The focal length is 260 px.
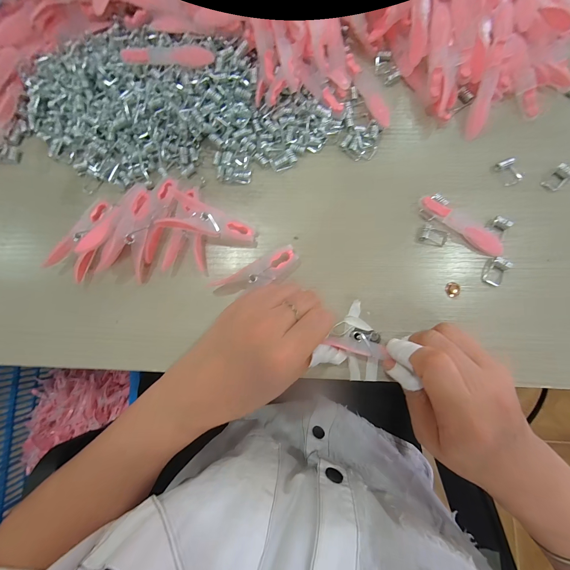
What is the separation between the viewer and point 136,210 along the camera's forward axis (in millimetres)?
216

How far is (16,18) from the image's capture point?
10.11 inches

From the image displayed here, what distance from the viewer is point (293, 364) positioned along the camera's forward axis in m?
0.16

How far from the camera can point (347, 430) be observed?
30.7 centimetres

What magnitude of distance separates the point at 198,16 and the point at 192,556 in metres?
0.40

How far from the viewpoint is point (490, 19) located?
0.731ft

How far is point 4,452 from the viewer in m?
0.69

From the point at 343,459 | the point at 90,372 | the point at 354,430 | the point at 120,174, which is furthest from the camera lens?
the point at 90,372

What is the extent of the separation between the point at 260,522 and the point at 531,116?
0.39m

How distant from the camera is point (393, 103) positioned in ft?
0.82

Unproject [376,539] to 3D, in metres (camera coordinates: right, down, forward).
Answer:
(0.060, 0.168, 0.172)

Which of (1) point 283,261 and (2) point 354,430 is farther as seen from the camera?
(2) point 354,430

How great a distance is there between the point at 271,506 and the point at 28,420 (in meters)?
0.97

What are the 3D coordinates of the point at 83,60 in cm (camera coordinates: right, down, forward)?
(-18.8, -21.0, 24.3)

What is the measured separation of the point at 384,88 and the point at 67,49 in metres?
0.30

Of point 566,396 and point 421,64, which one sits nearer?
point 421,64

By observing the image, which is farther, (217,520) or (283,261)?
(283,261)

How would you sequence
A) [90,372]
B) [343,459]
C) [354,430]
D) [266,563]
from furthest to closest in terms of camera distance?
1. [90,372]
2. [354,430]
3. [343,459]
4. [266,563]

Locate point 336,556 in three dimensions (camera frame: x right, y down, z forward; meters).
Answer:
(0.032, 0.168, 0.161)

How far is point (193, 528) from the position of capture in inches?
6.05

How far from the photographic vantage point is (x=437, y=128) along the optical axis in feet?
0.80

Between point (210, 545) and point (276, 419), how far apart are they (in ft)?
0.56

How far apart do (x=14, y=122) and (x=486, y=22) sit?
45.0 centimetres
